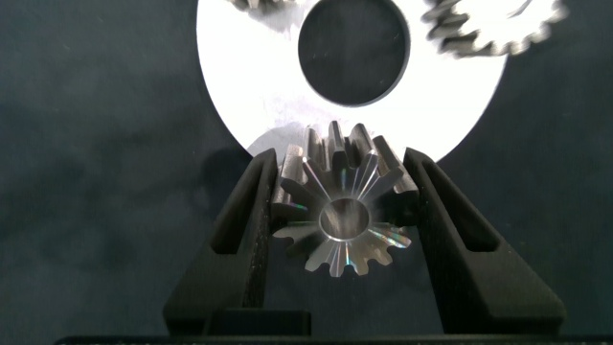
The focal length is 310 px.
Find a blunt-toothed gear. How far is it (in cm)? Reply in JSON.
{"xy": [343, 182], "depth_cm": 9.7}
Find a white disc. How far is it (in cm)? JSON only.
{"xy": [266, 101], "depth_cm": 14.4}
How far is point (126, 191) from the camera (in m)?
0.167
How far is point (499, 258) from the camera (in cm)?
7.4
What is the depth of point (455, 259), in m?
0.077
